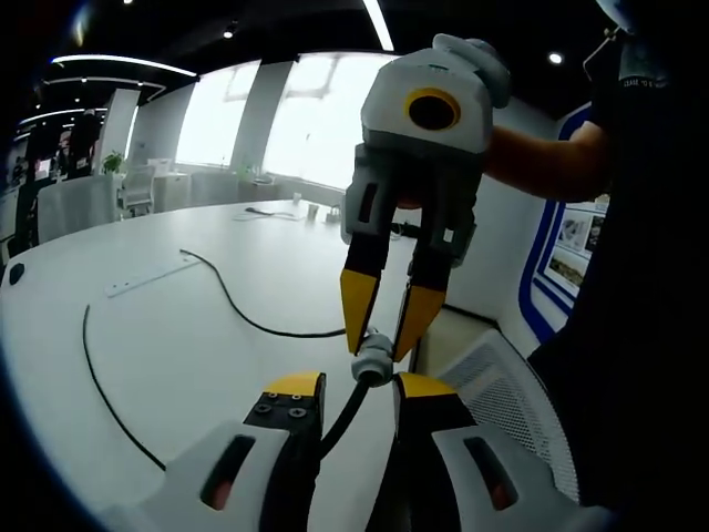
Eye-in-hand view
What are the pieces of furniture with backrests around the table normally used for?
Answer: Sitting on
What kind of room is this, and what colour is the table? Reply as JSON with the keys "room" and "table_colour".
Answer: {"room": "office", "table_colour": "white"}
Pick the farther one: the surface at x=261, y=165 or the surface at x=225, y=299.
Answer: the surface at x=261, y=165
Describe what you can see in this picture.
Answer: Two grippers with yellow-tipped jaws meet at a grey fitting on a dark cable above a large white table, with a person in dark clothing on the right and bright windows behind.
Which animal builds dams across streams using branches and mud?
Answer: The beaver
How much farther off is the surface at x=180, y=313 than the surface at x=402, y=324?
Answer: approximately 21 cm
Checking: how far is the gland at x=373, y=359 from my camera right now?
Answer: approximately 12 cm
